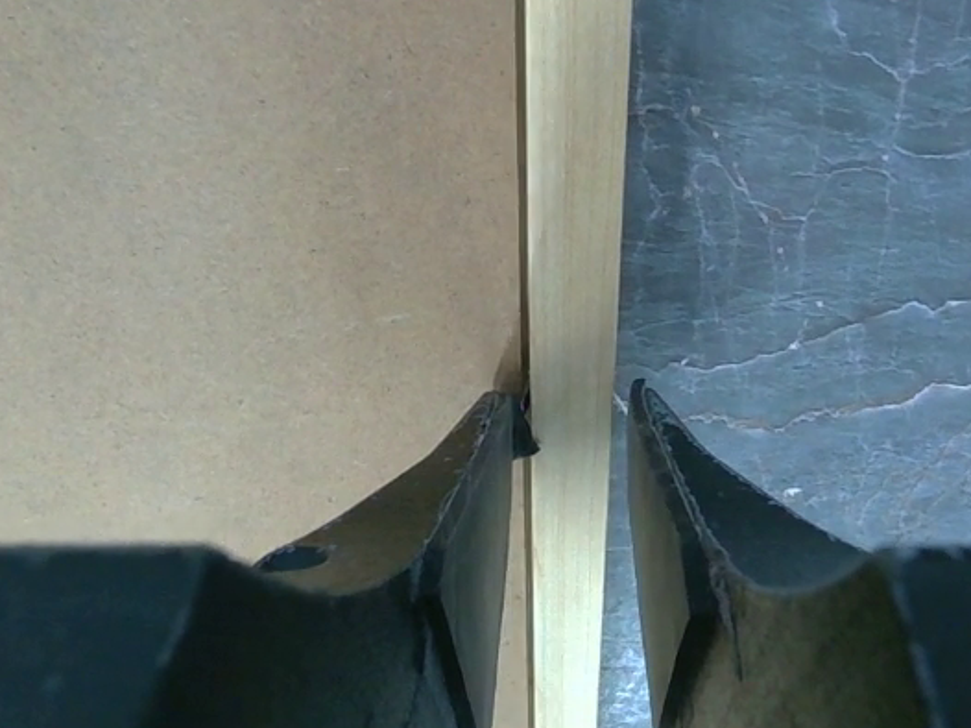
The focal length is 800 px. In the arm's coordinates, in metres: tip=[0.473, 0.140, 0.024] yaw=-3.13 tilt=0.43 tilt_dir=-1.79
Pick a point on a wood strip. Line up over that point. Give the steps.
Wood strip: at (558, 39)
Spot straight below the gripper: (569, 396)
Gap right in the image ≈ -0.001 m
Gap up in the image ≈ 0.065 m
Image right, in the arm's axes = (cos(yaw), sin(yaw)) = (cos(-3.13), sin(-3.13)) = (-1.000, -0.012)
Image up, in the arm's axes = (-sin(yaw), cos(yaw)) = (0.012, -1.000)
Move = gap right × image right + gap up × image up = -0.001 × (-1.000, -0.012) + 0.065 × (0.012, -1.000) = (0.002, -0.065) m
Goal = tip + move = (0.473, 0.140) + (0.002, -0.065) = (0.475, 0.075) m
Length of the move = √(0.002² + (-0.065)²) = 0.065 m
Lined up already (within 0.02 m)? 0.065 ≥ 0.02, so no
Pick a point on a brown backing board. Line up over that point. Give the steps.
Brown backing board: at (161, 89)
Spot straight below the gripper: (569, 396)
Gap right in the image ≈ -0.062 m
Gap up in the image ≈ 0.059 m
Image right, in the arm's axes = (cos(yaw), sin(yaw)) = (cos(-3.13), sin(-3.13)) = (-1.000, -0.012)
Image up, in the arm's axes = (-sin(yaw), cos(yaw)) = (0.012, -1.000)
Move = gap right × image right + gap up × image up = -0.062 × (-1.000, -0.012) + 0.059 × (0.012, -1.000) = (0.063, -0.058) m
Goal = tip + move = (0.473, 0.140) + (0.063, -0.058) = (0.536, 0.082) m
Length of the move = √(0.063² + (-0.058)²) = 0.086 m
Lined up already (within 0.02 m)? 0.086 ≥ 0.02, so no
